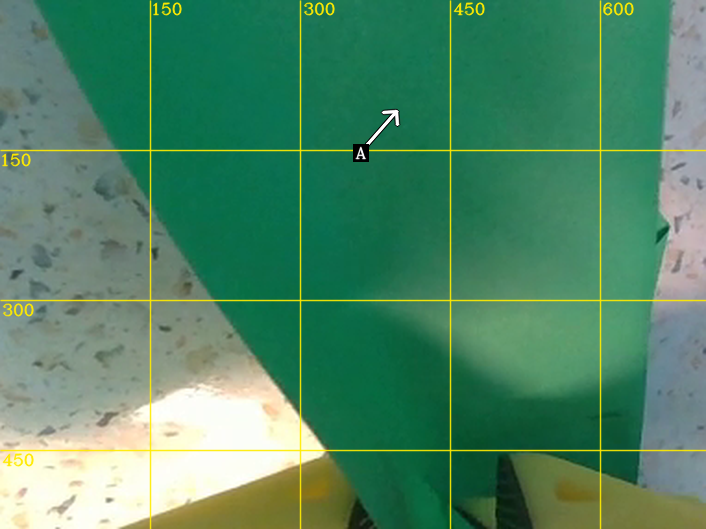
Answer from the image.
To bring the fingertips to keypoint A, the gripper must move 1 cm to the left, 4 cm up and 3 cm forward.
